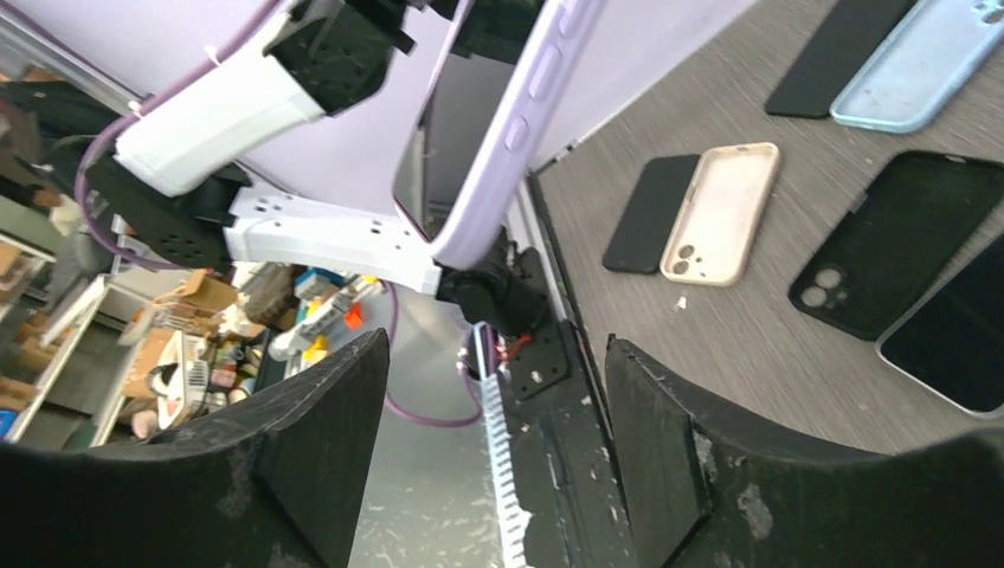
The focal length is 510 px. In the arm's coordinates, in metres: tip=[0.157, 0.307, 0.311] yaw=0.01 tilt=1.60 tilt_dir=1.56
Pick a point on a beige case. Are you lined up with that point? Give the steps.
Beige case: pixel (713, 233)
Where the gripper would land if it went straight down: (792, 552)
Error right in the image ≈ 0.025 m, after correcting for the viewing angle (in raw pixels, the point is left of the landing spot)
Error up in the image ≈ 0.270 m
Image right, in the arm's axes = (cos(yaw), sin(yaw)) = (cos(0.01), sin(0.01)) = (1.000, 0.010)
Image up, in the arm's axes = (-sin(yaw), cos(yaw)) = (-0.010, 1.000)
Move = error right × image right + error up × image up = 0.025 × (1.000, 0.010) + 0.270 × (-0.010, 1.000) = (0.022, 0.270) m
Target = tip + move = (0.157, 0.307) + (0.022, 0.270) = (0.179, 0.577) m
Distance to move = √(0.022² + 0.270²) = 0.271 m
Lined up (within 0.02 m)? 0.271 ≥ 0.02, so no
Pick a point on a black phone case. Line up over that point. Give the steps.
Black phone case: pixel (925, 204)
Where the gripper would land if it went straight down: (792, 552)
Error right in the image ≈ 0.168 m
Error up in the image ≈ 0.204 m
Image right, in the arm's axes = (cos(yaw), sin(yaw)) = (cos(0.01), sin(0.01)) = (1.000, 0.010)
Image up, in the arm's axes = (-sin(yaw), cos(yaw)) = (-0.010, 1.000)
Move = error right × image right + error up × image up = 0.168 × (1.000, 0.010) + 0.204 × (-0.010, 1.000) = (0.166, 0.206) m
Target = tip + move = (0.157, 0.307) + (0.166, 0.206) = (0.323, 0.513) m
Distance to move = √(0.166² + 0.206²) = 0.265 m
Lined up to begin with (within 0.02 m)? 0.265 ≥ 0.02, so no
